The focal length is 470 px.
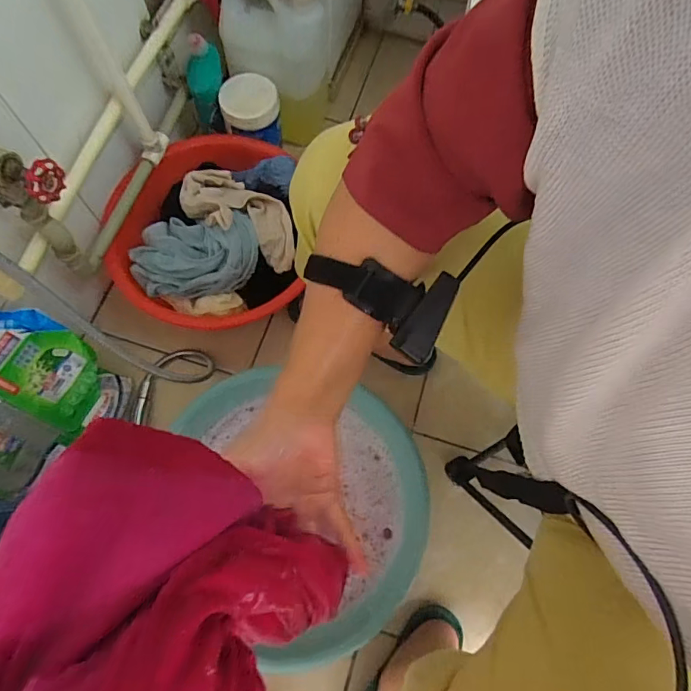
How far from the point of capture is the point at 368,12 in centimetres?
98.7

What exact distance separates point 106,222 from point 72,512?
67.3 centimetres

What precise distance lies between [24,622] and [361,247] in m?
0.268

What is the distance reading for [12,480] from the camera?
0.644 m

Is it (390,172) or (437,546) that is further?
(437,546)

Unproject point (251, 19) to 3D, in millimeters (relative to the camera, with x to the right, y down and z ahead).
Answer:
(-154, -531, 760)

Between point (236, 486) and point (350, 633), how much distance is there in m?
0.425

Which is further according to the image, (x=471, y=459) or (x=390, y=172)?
(x=471, y=459)

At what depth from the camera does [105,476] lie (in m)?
0.234

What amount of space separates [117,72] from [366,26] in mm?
595

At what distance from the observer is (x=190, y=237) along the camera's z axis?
733 millimetres

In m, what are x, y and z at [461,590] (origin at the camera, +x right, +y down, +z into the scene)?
(0.183, 0.387, 0.736)

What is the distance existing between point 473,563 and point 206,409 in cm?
49.1

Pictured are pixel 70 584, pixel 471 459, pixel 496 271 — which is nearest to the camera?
pixel 70 584

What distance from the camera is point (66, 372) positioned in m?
0.700

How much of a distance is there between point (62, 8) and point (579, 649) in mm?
851

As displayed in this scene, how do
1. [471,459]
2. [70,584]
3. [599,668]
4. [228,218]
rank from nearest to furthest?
1. [70,584]
2. [599,668]
3. [228,218]
4. [471,459]

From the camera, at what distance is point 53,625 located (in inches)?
7.20

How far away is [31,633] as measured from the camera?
17.7cm

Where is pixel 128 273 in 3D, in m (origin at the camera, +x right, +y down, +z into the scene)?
(-0.347, -0.115, 0.747)

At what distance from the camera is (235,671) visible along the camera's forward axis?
0.675 feet

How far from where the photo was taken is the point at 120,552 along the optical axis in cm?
21.5

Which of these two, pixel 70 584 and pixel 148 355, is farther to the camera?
pixel 148 355
